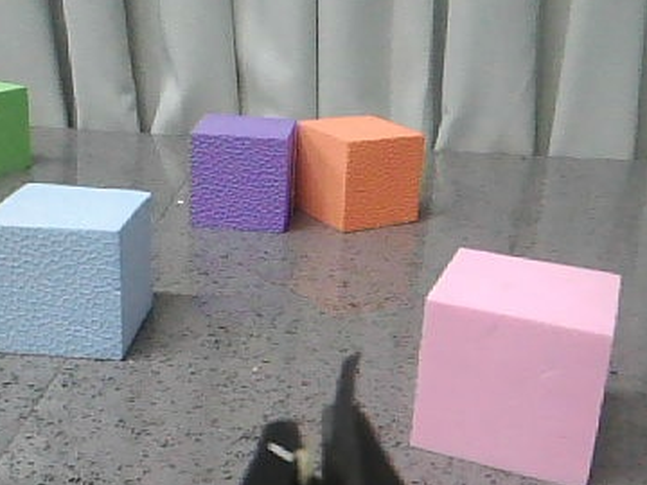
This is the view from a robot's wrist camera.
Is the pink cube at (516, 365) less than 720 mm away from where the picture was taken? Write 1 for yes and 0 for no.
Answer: 1
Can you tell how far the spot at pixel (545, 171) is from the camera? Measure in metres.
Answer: 0.725
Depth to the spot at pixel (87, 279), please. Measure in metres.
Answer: 0.366
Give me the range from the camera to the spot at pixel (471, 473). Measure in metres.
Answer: 0.313
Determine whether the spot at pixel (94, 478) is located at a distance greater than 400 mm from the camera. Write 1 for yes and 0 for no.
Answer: 0
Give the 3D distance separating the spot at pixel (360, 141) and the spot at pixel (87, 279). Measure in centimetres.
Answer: 22.2
